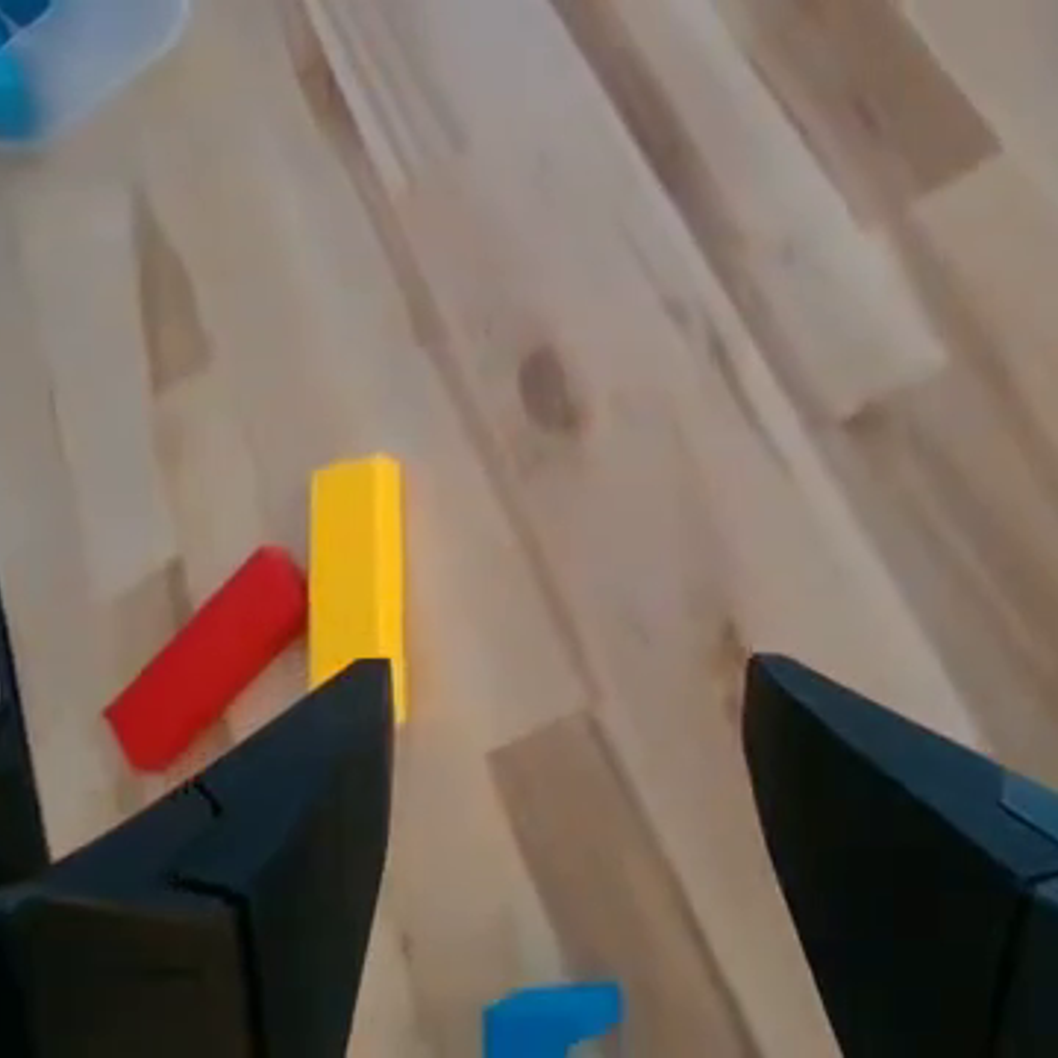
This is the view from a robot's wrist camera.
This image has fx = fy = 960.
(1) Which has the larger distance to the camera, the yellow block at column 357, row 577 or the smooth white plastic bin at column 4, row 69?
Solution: The smooth white plastic bin
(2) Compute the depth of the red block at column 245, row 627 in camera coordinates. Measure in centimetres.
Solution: 33.5 centimetres
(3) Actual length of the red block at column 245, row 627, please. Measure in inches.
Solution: 3.7 inches
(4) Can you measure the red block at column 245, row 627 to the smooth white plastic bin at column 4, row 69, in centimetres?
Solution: 28.6 centimetres
